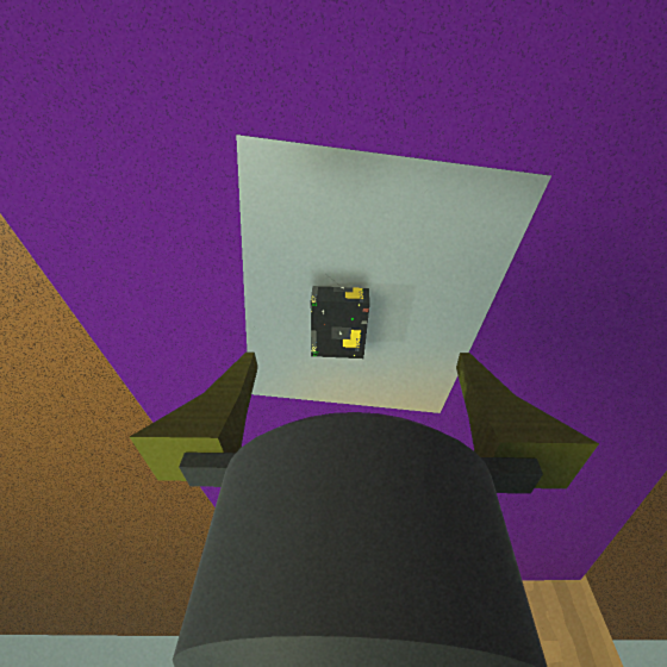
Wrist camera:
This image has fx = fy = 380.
I'm trying to figure out if the box near column 338, row 322 or the surface at column 238, row 122 is closer to the camera. Which?
A: the box near column 338, row 322
B: the surface at column 238, row 122
B

which of the surface at column 621, row 101 and the surface at column 565, row 265 does the camera see from farther away
A: the surface at column 565, row 265
B: the surface at column 621, row 101
A

Which of the surface at column 430, row 32 and the surface at column 319, row 222 is the camera farther from?
A: the surface at column 319, row 222
B: the surface at column 430, row 32
A

how far away is the surface at column 19, row 361 from the camera in this shot
A: 134.9 cm
B: 69.7 cm
C: 36.0 cm
A

